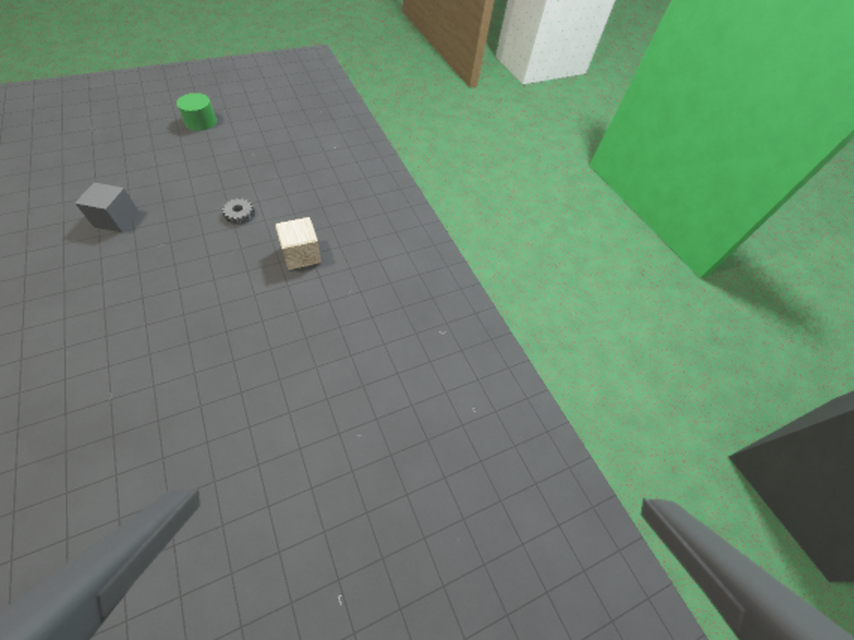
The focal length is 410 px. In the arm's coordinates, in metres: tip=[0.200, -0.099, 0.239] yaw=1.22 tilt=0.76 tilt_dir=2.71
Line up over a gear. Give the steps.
Gear: pixel (238, 212)
Where the gripper would land if lowered straight down: (393, 557)
Offset right in the image ≈ -0.168 m
Offset up in the image ≈ 0.297 m
Image right, in the arm's axes = (cos(yaw), sin(yaw)) = (cos(1.22), sin(1.22)) = (0.344, 0.939)
Image up, in the arm's axes = (-sin(yaw), cos(yaw)) = (-0.939, 0.344)
Move = offset right × image right + offset up × image up = -0.168 × (0.344, 0.939) + 0.297 × (-0.939, 0.344) = (-0.337, -0.056) m
Target = tip + move = (0.200, -0.099) + (-0.337, -0.056) = (-0.137, -0.155) m
Distance to move = √((-0.337)² + (-0.056)²) = 0.342 m
Lined up already (within 0.02 m)? 0.342 ≥ 0.02, so no
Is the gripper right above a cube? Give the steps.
Cube: pixel (108, 207)
Where the gripper would land if lowered straight down: (393, 557)
Offset right in the image ≈ -0.272 m
Offset up in the image ≈ 0.270 m
Image right, in the arm's axes = (cos(yaw), sin(yaw)) = (cos(1.22), sin(1.22)) = (0.344, 0.939)
Image up, in the arm's axes = (-sin(yaw), cos(yaw)) = (-0.939, 0.344)
Move = offset right × image right + offset up × image up = -0.272 × (0.344, 0.939) + 0.270 × (-0.939, 0.344) = (-0.347, -0.163) m
Target = tip + move = (0.200, -0.099) + (-0.347, -0.163) = (-0.147, -0.262) m
Distance to move = √((-0.347)² + (-0.163)²) = 0.383 m
Lined up (within 0.02 m)? 0.383 ≥ 0.02, so no
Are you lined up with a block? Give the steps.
Block: pixel (298, 243)
Where the gripper would land if lowered straight down: (393, 557)
Offset right in the image ≈ -0.096 m
Offset up in the image ≈ 0.239 m
Image right, in the arm's axes = (cos(yaw), sin(yaw)) = (cos(1.22), sin(1.22)) = (0.344, 0.939)
Image up, in the arm's axes = (-sin(yaw), cos(yaw)) = (-0.939, 0.344)
Move = offset right × image right + offset up × image up = -0.096 × (0.344, 0.939) + 0.239 × (-0.939, 0.344) = (-0.257, -0.008) m
Target = tip + move = (0.200, -0.099) + (-0.257, -0.008) = (-0.057, -0.107) m
Distance to move = √((-0.257)² + (-0.008)²) = 0.257 m
Lined up (within 0.02 m)? 0.257 ≥ 0.02, so no
